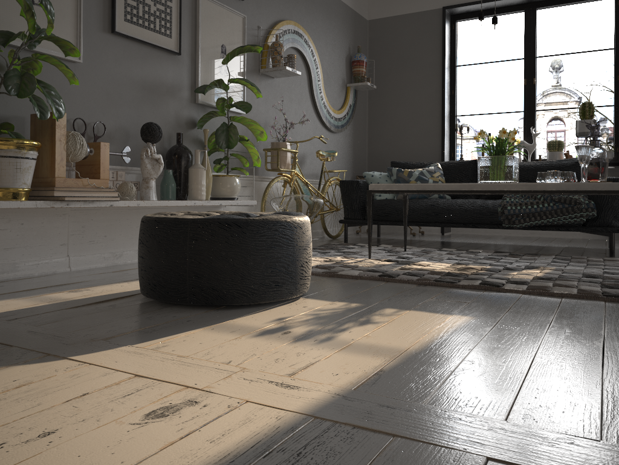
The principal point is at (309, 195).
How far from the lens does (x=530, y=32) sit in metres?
5.91

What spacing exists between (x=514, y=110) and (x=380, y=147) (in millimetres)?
31499

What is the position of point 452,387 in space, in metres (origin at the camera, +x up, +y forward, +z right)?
(-0.42, 1.18, 0.32)

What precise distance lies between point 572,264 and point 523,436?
2.73 m

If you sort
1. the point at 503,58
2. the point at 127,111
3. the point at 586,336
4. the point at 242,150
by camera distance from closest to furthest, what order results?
the point at 586,336 < the point at 127,111 < the point at 242,150 < the point at 503,58

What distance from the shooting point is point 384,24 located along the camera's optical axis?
6543mm

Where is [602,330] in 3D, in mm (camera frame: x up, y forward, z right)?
(-428, 1698, 930)

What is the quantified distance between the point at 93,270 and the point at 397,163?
321 cm

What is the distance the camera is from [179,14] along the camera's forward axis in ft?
12.1

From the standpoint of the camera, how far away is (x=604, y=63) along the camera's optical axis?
3253cm

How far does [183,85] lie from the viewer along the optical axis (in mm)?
3769

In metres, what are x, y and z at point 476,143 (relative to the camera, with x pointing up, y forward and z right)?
(3.52, 36.17, 11.30)

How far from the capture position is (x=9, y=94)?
7.94 ft

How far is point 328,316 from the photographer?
73.3 inches

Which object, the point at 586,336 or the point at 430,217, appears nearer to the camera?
the point at 586,336

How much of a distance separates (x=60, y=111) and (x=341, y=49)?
3.96m

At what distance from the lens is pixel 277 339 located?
5.11 ft

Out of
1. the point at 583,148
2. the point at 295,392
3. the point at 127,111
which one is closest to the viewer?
the point at 295,392

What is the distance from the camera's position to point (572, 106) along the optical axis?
1313 inches

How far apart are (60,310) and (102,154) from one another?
1133mm

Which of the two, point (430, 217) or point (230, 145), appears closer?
point (230, 145)

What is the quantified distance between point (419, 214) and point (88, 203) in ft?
9.01

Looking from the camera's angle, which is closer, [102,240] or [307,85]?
[102,240]
